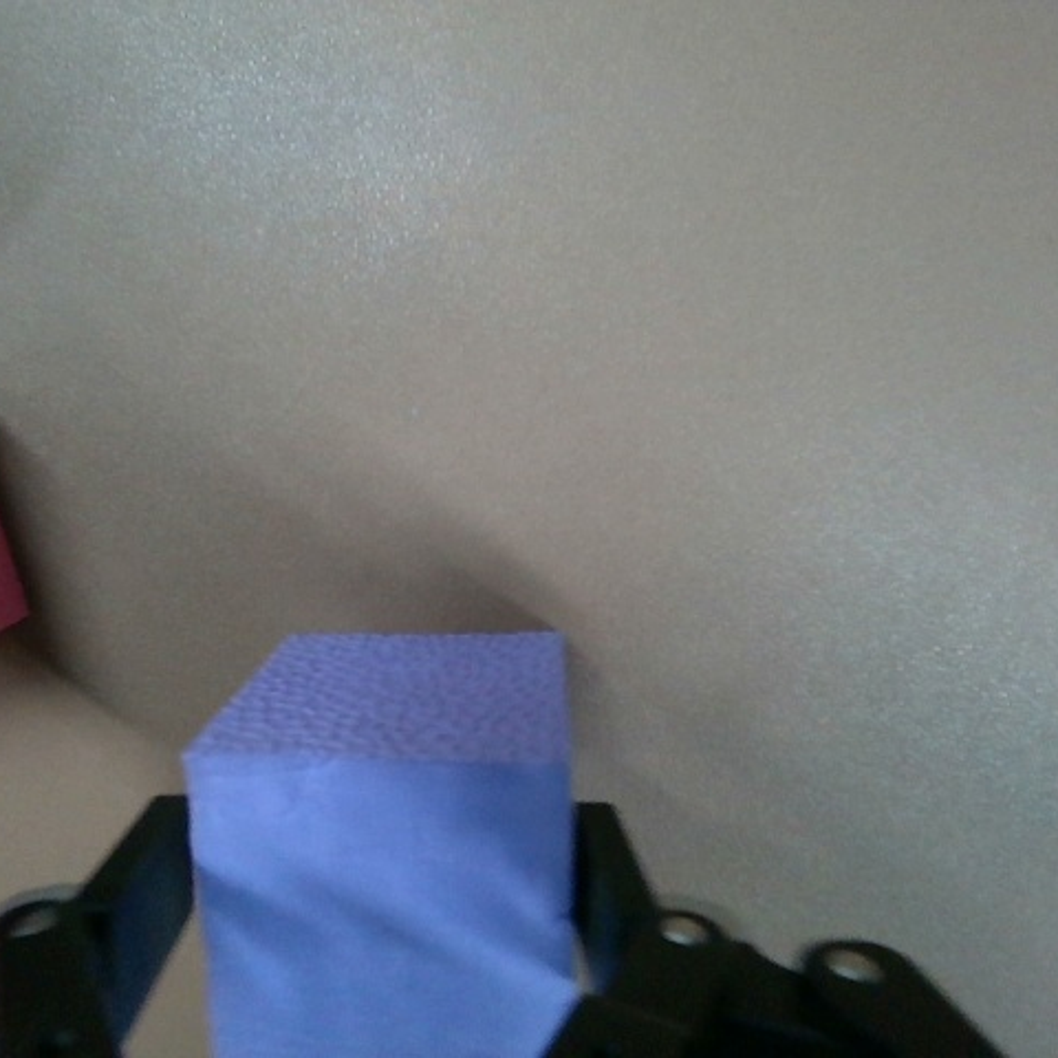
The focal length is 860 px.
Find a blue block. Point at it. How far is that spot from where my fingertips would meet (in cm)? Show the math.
Where the fingertips would meet: pixel (383, 861), depth: about 16.4 cm
Blue block: pixel (382, 783), depth: about 12.4 cm
Forward = object depth - fingertip depth = 12.4 - 16.4 = -4.0 cm
Right of the fingertips: about 0.2 cm
Down from the fingertips: about -2.7 cm
Total distance = sqrt(forward^2 + right^2 + down^2) = sqrt((-4.0)^2 + 0.2^2 + (-2.7)^2) = 4.8 cm
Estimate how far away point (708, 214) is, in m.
0.161
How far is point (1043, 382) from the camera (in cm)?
15.9
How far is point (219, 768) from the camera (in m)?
0.125
